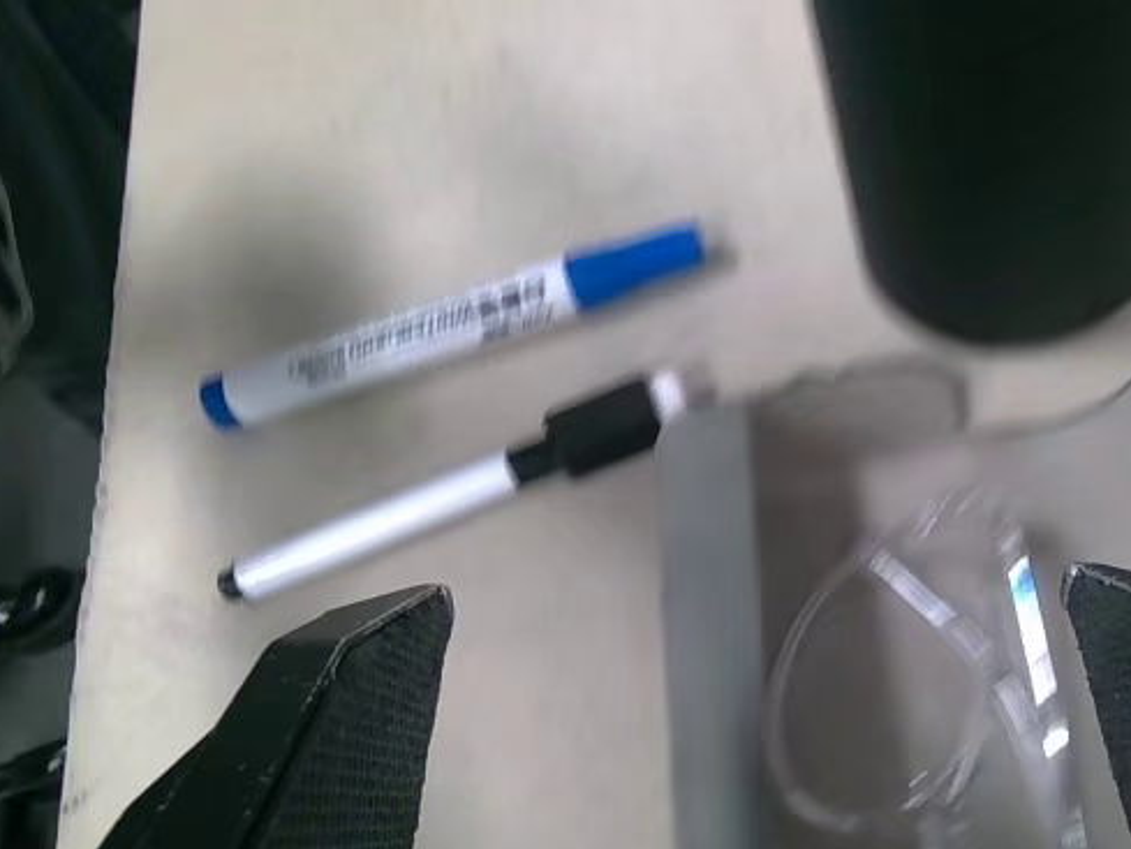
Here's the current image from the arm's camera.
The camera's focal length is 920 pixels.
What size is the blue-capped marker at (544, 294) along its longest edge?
around 0.127 meters
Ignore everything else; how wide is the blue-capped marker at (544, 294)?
around 0.013 meters
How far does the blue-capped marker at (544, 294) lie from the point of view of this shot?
around 0.207 meters
